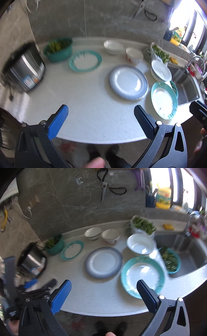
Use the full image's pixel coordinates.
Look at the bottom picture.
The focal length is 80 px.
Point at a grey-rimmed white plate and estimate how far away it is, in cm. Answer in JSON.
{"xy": [103, 262], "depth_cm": 42.6}
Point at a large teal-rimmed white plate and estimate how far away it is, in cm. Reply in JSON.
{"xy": [142, 276], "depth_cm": 33.1}
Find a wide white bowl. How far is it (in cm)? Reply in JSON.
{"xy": [140, 244], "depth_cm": 44.1}
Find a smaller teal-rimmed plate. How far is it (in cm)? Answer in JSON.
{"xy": [71, 250], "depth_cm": 54.3}
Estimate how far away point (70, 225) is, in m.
0.584
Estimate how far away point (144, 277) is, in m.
0.325
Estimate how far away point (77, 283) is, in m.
0.381
